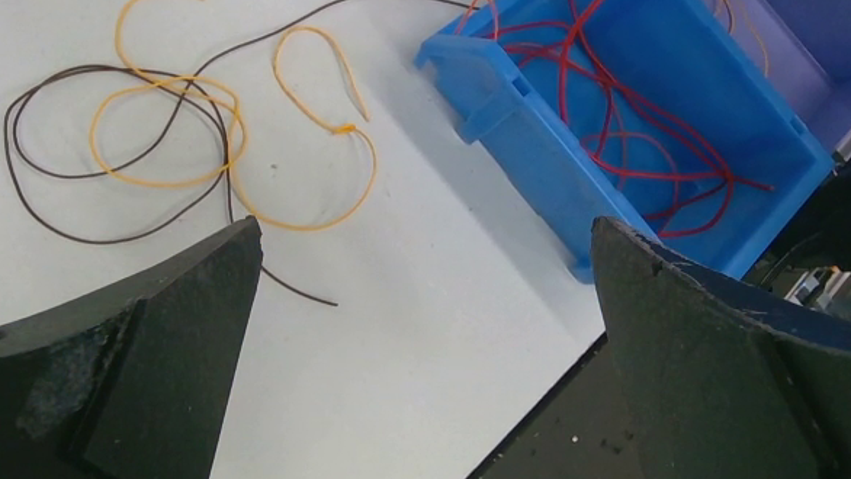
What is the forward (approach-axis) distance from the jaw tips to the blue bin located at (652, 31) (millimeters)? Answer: Around 257 mm
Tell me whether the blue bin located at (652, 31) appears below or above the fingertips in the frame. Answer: Above
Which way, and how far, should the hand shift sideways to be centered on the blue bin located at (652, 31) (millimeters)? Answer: Right by 165 mm
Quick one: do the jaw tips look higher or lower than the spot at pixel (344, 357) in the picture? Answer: Higher
